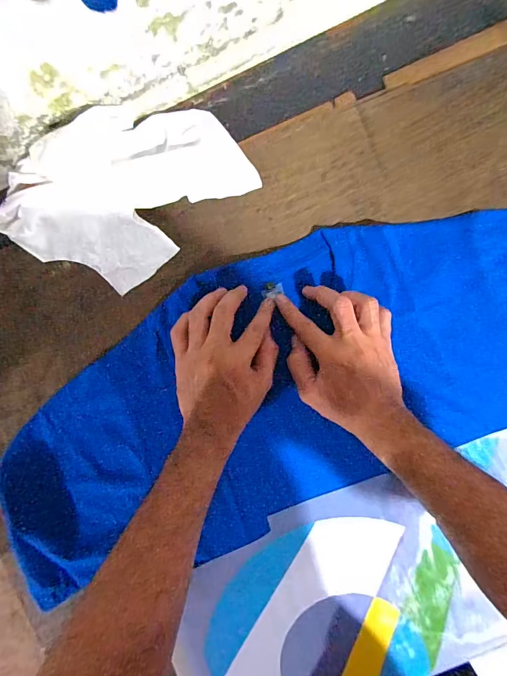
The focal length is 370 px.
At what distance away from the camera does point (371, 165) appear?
40.5 cm

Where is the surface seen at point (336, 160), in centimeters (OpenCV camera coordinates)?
(8.9, -19.2, 40.2)

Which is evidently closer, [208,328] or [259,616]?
[208,328]

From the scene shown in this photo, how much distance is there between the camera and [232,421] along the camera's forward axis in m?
0.35

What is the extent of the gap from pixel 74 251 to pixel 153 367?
15.1 centimetres

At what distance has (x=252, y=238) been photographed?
404 millimetres

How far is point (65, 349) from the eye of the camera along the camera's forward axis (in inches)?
15.87

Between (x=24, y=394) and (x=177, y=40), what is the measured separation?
381 millimetres

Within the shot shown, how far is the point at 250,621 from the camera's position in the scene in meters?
0.41

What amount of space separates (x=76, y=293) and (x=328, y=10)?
1.306 feet

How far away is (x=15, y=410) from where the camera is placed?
0.40m

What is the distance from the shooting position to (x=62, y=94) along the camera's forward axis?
1.056 feet

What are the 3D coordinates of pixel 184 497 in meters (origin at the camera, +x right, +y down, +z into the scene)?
(-0.058, 0.132, 0.311)

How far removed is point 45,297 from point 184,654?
411 mm

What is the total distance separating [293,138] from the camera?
1.305ft

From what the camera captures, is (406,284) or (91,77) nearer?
(91,77)

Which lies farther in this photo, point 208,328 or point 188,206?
point 188,206

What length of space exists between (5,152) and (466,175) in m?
0.47

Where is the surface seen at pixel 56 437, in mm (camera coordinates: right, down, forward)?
(-214, 108, 400)

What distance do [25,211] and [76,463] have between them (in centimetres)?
27.3

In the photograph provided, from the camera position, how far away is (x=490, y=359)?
1.333ft
